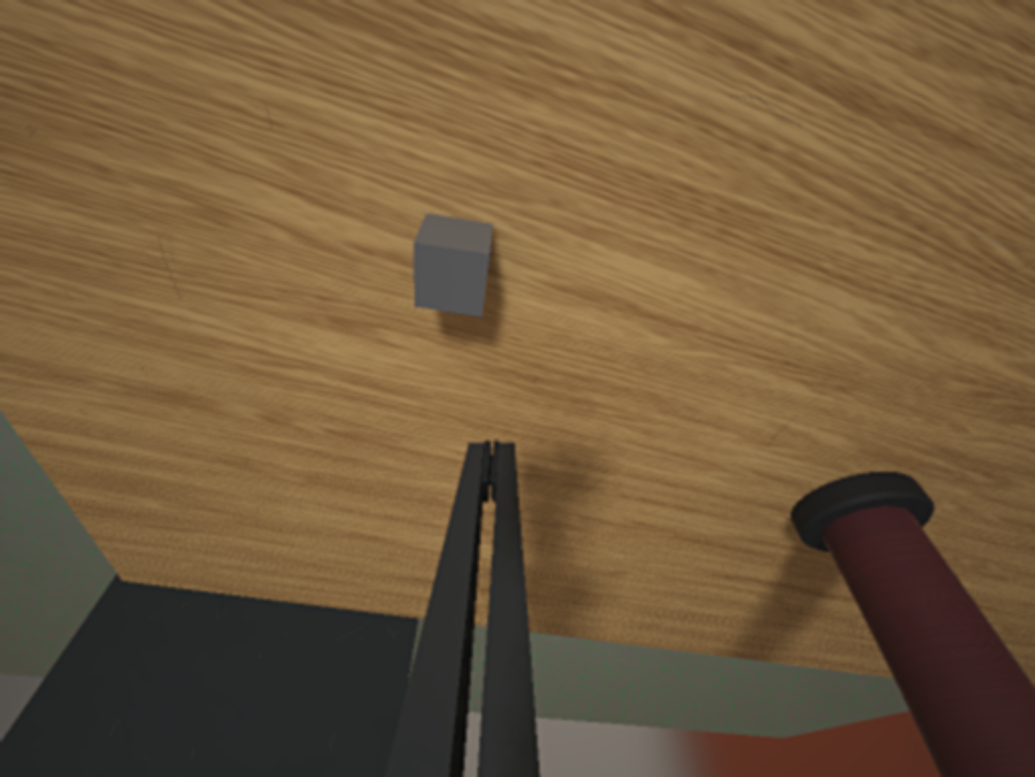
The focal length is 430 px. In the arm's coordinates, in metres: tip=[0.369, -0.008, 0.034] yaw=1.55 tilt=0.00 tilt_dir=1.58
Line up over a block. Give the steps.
Block: pixel (451, 264)
Going straight down, the gripper lands at: (502, 311)
Error right in the picture ≈ -0.018 m
Error up in the picture ≈ 0.041 m
Picture right, in the arm's axes = (cos(yaw), sin(yaw)) = (cos(1.55), sin(1.55)) = (0.021, 1.000)
Picture up, in the arm's axes = (-sin(yaw), cos(yaw)) = (-1.000, 0.021)
Move = error right × picture right + error up × picture up = -0.018 × (0.021, 1.000) + 0.041 × (-1.000, 0.021) = (-0.041, -0.017) m
New position = tip + move = (0.369, -0.008) + (-0.041, -0.017) = (0.328, -0.025) m
Distance to move = √((-0.041)² + (-0.017)²) = 0.044 m
Lined up before the move (within 0.02 m)? 0.044 ≥ 0.02, so no
